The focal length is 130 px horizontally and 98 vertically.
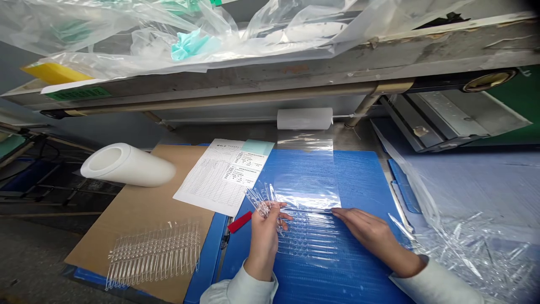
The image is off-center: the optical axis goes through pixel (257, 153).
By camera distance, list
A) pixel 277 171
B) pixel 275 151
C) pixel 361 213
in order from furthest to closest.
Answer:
pixel 275 151
pixel 277 171
pixel 361 213

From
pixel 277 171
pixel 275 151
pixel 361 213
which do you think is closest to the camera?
pixel 361 213

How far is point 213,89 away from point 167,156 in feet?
1.50

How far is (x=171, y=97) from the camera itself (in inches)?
8.17

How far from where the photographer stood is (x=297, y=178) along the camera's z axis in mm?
373

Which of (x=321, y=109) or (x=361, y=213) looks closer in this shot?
(x=361, y=213)

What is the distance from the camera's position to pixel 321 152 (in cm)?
39.7

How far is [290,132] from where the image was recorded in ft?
1.50

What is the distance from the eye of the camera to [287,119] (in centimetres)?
41.9

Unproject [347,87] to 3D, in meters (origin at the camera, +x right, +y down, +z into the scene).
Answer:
(0.112, -0.109, 0.165)

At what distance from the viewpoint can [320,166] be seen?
380 mm

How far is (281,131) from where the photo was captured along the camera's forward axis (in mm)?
460

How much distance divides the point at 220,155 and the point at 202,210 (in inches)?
8.79

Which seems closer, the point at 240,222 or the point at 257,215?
the point at 257,215

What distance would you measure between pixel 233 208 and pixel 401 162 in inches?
18.22

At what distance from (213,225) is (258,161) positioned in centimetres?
25.2

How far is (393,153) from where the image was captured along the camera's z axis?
1.170 feet

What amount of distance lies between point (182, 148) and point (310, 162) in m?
0.48

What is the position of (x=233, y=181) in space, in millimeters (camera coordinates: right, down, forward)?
(-69, 112, 395)

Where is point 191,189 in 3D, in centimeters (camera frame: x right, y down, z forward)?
(-19.7, 14.6, 40.2)

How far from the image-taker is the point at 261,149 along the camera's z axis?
1.475 feet

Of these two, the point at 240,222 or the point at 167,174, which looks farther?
the point at 167,174

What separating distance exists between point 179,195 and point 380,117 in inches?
28.86
